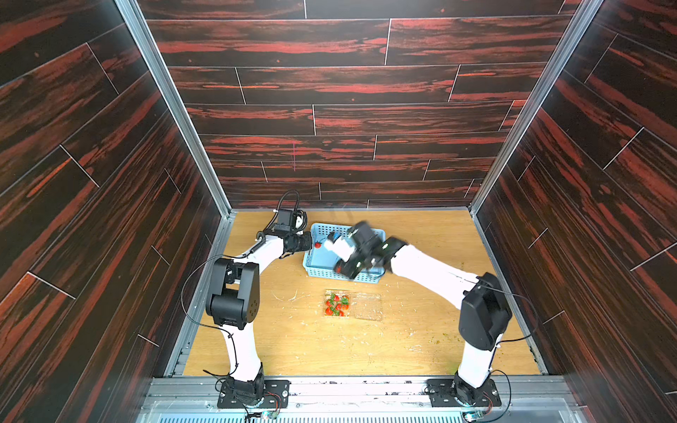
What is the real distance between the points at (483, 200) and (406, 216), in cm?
35.7
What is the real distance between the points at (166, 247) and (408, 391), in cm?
87.1
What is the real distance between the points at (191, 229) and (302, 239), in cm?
44.2
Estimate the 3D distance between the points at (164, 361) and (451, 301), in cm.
88.6
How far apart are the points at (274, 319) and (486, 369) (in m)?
0.639
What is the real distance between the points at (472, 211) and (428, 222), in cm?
24.6
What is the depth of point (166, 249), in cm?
82.9
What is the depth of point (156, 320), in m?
0.797
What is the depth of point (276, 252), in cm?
69.4
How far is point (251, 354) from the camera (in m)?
0.630
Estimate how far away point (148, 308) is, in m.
0.770
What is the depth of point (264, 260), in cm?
62.2
